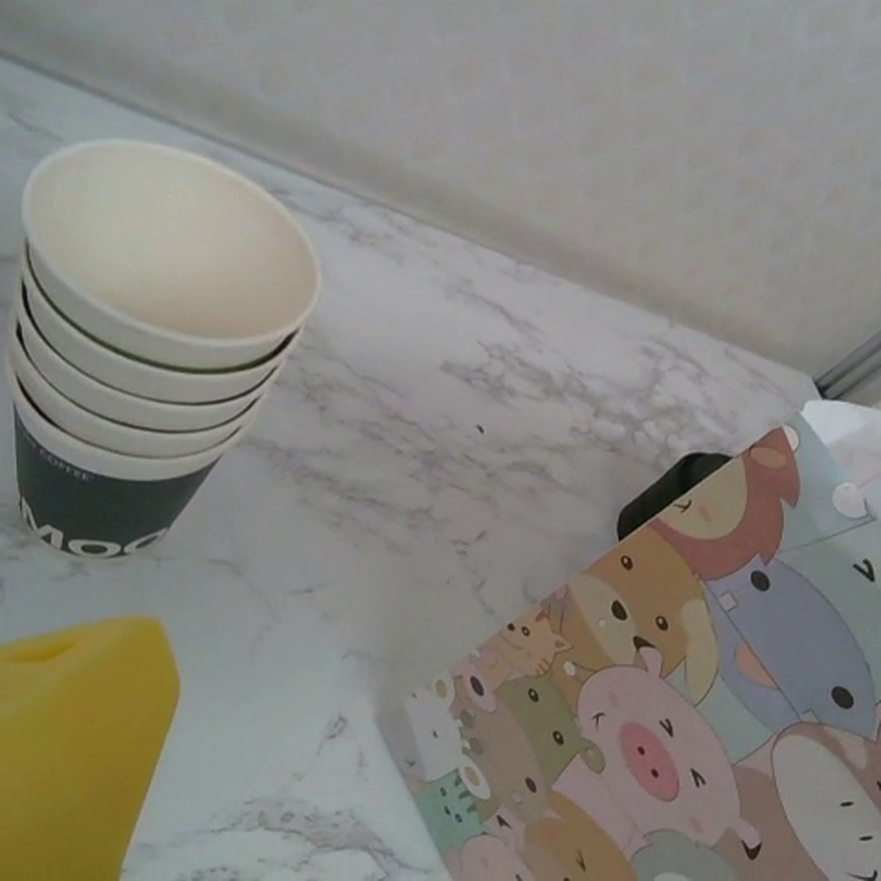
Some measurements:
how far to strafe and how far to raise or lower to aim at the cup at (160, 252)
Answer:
Move 0.136 meters left and 0.004 meters up to align with the cup at (160, 252).
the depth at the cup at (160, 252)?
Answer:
Approximately 0.256 meters.
